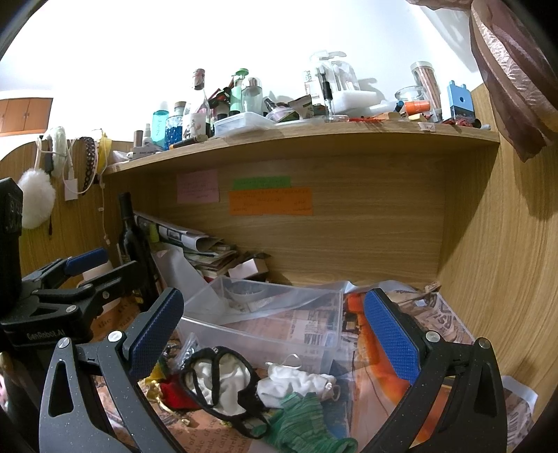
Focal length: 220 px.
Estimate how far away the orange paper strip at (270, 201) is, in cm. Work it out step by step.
Physical span ≈ 5.9 cm
Edge pixels: (270, 189), (270, 214)
Span in the image = 214 − 189 = 25 px
Depth = focal length × physical span ÷ span in the image = 220 × 5.9 ÷ 25 = 51.9 cm
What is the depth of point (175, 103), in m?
0.342
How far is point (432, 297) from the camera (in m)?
0.382
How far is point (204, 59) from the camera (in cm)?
46.6
